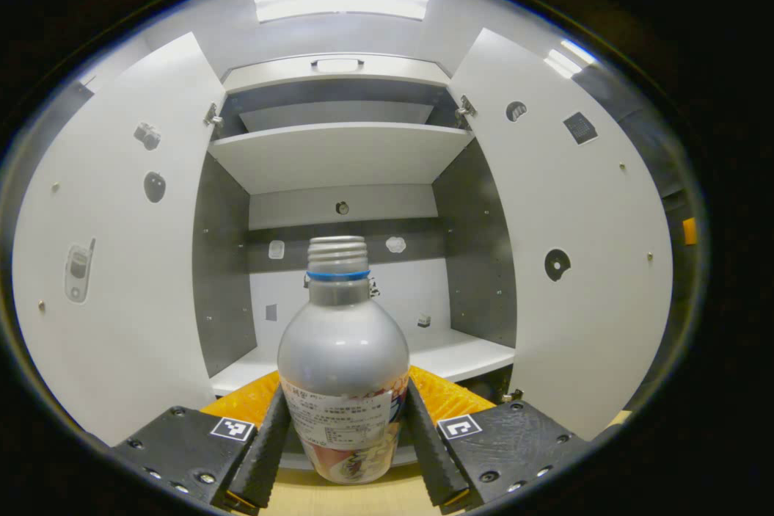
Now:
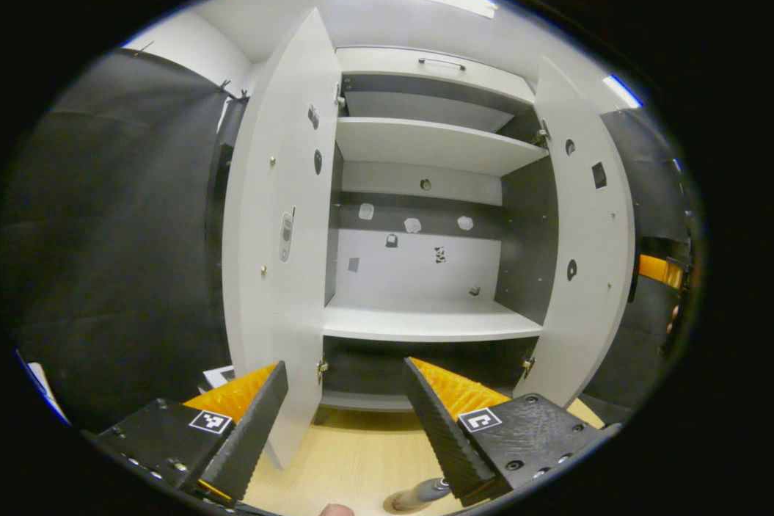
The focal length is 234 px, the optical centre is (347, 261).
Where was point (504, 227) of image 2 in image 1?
[444, 240]
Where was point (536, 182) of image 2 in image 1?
[469, 174]
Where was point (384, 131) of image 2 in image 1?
[268, 149]
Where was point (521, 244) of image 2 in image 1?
[468, 255]
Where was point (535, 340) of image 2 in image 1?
[510, 369]
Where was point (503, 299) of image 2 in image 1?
[461, 325]
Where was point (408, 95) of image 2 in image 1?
[306, 110]
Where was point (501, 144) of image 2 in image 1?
[411, 135]
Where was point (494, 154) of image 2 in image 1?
[410, 152]
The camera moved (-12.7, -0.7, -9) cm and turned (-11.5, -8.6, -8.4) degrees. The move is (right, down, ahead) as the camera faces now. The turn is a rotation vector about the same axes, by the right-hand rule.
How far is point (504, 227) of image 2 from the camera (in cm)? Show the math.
Same point in image 1: (444, 240)
Lens distortion: too large to triangulate
Depth by eye ≈ 57.9 cm
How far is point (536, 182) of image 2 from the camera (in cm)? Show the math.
Same point in image 1: (469, 174)
Lens distortion: too large to triangulate
Depth by eye ≈ 39.8 cm
